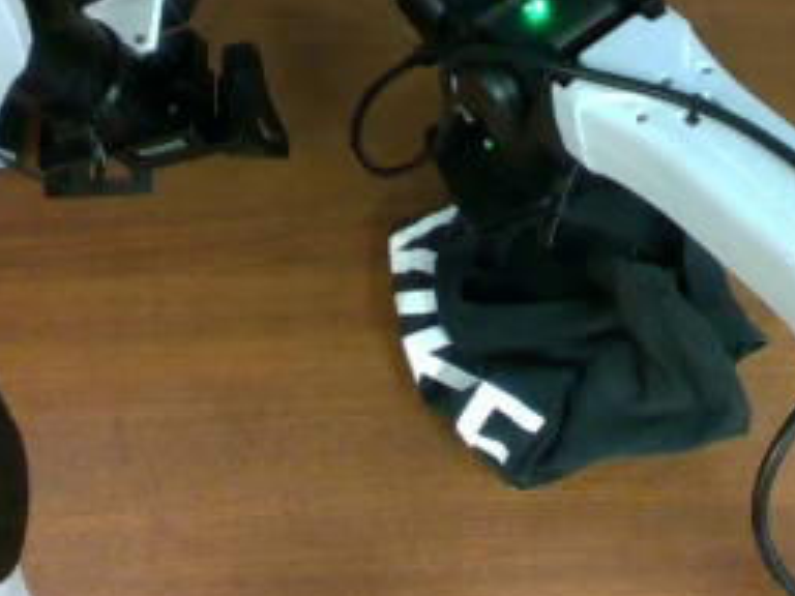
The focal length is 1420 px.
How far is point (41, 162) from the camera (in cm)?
78.0
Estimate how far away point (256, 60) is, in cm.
78.3
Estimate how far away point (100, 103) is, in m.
0.730
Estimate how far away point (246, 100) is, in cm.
76.3
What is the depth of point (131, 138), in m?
0.759
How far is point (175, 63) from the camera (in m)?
0.766
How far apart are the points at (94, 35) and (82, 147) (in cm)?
7.8
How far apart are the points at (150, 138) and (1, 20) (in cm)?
16.8
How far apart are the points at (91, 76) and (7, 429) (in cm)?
23.9
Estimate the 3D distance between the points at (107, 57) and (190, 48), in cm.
5.3
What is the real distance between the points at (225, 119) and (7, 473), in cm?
27.9
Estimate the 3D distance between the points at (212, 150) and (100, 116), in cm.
6.1
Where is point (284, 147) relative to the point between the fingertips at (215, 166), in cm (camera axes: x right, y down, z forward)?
4.5, -1.1, -2.7
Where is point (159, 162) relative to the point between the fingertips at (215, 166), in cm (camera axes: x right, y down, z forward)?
-1.4, -0.1, -8.6
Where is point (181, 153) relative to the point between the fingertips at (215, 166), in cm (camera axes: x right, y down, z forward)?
0.0, -0.6, -9.5
